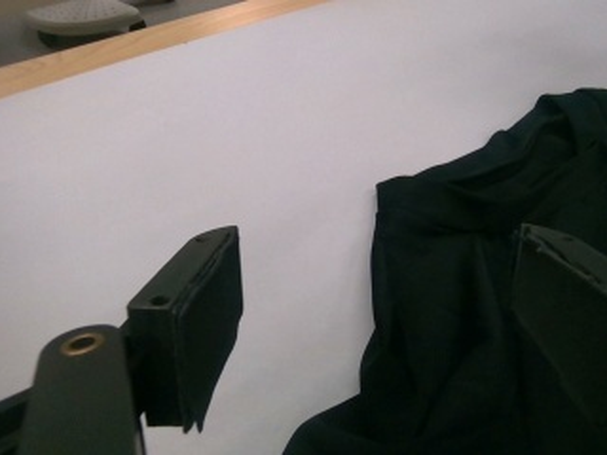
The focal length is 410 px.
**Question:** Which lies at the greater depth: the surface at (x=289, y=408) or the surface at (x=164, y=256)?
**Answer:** surface at (x=164, y=256)

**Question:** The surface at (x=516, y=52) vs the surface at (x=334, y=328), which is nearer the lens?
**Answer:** surface at (x=334, y=328)

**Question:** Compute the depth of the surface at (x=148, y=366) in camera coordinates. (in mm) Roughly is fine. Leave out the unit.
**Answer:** 70

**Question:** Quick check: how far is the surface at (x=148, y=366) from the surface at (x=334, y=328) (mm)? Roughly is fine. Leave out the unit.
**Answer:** 112

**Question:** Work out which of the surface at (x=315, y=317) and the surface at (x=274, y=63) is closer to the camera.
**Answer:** surface at (x=315, y=317)

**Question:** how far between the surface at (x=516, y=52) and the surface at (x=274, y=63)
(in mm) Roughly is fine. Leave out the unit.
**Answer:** 188

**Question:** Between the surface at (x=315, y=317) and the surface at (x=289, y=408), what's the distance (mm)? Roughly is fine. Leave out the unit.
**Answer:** 39

